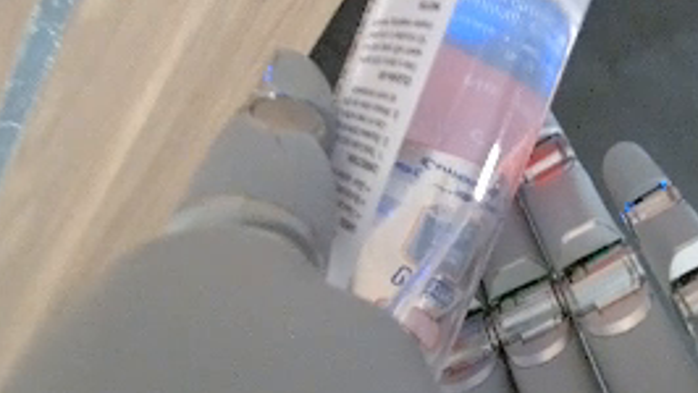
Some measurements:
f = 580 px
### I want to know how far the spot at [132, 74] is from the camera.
From the lens, the spot at [132, 74] is about 0.425 m away.

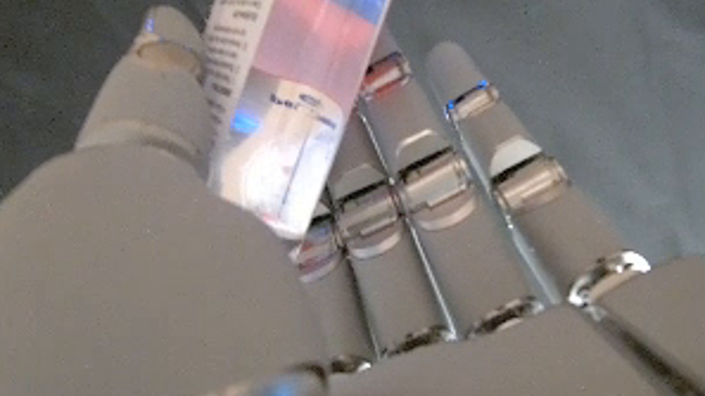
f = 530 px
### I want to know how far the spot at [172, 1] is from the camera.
From the lens, the spot at [172, 1] is about 0.536 m away.

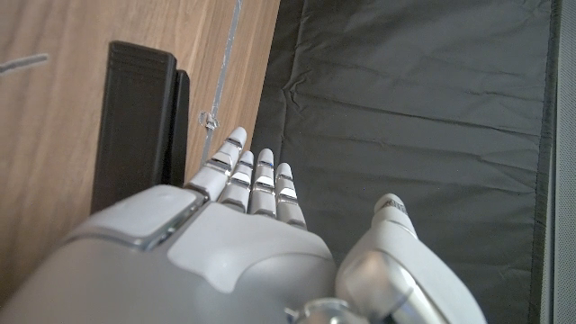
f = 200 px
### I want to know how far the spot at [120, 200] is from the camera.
From the lens, the spot at [120, 200] is about 0.129 m away.

